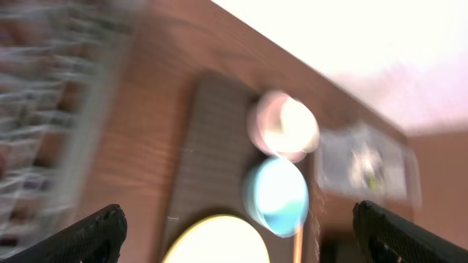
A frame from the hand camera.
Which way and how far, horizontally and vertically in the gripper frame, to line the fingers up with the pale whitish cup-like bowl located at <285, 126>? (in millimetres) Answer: right 77 mm, down 82 mm
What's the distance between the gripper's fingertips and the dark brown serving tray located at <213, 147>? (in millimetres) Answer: about 281 mm
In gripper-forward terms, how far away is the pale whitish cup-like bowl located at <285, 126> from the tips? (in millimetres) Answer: about 262 mm
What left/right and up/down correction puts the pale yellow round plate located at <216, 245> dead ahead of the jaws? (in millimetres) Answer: left 28 mm, down 228 mm
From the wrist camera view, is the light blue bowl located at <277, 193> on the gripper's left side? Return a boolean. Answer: false
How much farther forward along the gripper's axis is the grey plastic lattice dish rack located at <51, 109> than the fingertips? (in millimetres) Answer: about 163 mm
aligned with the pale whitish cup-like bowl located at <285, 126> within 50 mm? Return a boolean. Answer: false
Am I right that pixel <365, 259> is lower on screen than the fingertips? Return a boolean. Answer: true
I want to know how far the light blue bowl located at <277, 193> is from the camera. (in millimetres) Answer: about 429 mm
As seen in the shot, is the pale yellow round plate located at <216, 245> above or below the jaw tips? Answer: below
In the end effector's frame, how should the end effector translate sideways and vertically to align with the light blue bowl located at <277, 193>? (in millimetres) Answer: right 76 mm, down 216 mm
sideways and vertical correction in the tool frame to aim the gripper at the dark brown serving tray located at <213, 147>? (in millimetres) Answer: left 35 mm, down 114 mm
